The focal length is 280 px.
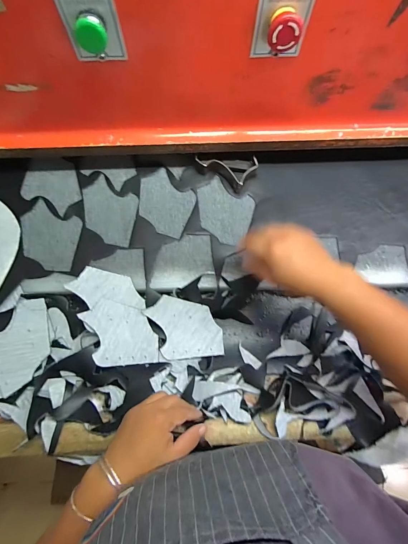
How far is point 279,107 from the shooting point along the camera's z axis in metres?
0.45

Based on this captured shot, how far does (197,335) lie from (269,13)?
42.8 centimetres

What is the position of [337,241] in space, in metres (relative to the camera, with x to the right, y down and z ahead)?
(0.238, -0.055, 0.504)

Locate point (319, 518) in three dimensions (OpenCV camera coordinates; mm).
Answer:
(81, 174, 200)

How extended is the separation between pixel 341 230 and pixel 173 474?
0.45 metres

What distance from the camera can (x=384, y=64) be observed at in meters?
0.38

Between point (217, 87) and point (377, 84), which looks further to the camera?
point (217, 87)

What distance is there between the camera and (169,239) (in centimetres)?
50.1

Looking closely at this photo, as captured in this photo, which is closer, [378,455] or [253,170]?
[378,455]

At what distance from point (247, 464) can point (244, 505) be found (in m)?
0.04

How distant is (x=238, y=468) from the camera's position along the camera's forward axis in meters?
0.26

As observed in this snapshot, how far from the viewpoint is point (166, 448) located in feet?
1.12

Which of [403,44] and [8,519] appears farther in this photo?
[8,519]

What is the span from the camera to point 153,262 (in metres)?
0.49

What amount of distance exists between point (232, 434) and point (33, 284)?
39.1 centimetres

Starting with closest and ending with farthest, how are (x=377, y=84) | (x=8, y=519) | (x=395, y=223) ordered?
(x=377, y=84), (x=395, y=223), (x=8, y=519)

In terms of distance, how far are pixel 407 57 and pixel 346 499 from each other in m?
0.50

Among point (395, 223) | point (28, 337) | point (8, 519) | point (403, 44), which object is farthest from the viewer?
point (8, 519)

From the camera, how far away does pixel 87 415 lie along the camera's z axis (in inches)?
16.02

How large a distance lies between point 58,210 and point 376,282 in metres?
0.57

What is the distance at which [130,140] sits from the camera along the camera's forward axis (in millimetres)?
470

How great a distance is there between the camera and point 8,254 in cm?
48.2

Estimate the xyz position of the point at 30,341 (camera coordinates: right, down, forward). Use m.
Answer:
(-0.282, 0.113, 0.459)
